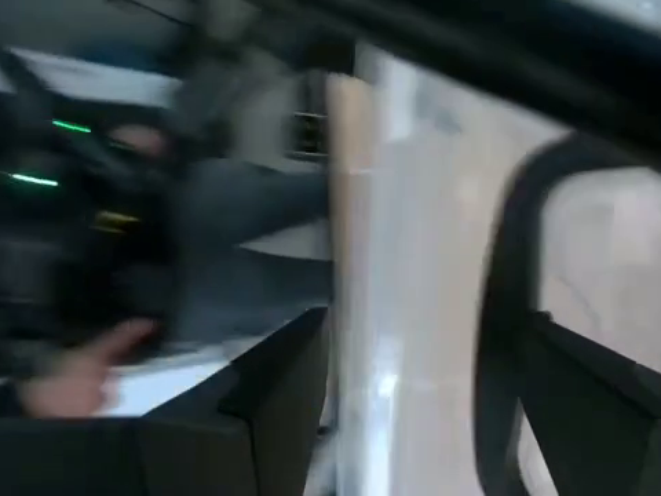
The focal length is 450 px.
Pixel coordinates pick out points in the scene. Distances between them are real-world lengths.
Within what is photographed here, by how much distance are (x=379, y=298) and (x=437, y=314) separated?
0.081 meters

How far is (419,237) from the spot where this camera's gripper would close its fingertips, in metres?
0.273

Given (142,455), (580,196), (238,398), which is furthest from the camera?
(580,196)

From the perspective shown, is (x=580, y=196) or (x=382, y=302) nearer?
(x=580, y=196)

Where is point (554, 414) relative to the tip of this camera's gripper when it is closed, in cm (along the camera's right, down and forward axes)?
(1.9, 1.2, -2.8)

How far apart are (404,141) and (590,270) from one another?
19.6 cm

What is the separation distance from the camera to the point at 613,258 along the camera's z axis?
227 mm

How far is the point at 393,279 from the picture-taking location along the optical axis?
1.338 ft

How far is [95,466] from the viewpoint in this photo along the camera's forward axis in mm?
38

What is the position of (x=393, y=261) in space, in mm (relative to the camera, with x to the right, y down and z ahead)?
(59, 12, 406)

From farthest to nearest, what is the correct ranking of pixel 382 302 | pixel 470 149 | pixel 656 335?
pixel 382 302 > pixel 470 149 > pixel 656 335

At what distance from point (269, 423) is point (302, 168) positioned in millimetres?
423

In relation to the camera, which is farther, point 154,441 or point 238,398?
point 238,398

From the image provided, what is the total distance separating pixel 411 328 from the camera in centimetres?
38.9

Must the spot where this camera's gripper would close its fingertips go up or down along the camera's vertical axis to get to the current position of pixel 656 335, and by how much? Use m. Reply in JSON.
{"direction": "down", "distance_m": 0.026}

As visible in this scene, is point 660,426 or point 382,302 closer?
point 660,426

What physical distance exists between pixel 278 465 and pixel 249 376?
1.5 centimetres

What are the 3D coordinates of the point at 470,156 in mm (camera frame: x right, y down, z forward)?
(103, -67, 317)

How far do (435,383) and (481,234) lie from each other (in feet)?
0.441

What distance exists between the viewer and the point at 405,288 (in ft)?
1.293

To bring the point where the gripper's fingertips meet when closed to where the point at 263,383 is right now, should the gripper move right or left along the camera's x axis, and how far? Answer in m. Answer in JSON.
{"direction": "left", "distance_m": 0.033}

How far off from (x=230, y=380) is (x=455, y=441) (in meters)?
0.328

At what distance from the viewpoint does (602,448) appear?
2.54 inches

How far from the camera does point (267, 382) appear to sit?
0.229 ft

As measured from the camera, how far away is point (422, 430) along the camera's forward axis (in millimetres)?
383

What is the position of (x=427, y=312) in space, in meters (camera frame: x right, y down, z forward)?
(0.083, 0.054, 0.370)

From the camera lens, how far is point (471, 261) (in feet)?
1.058
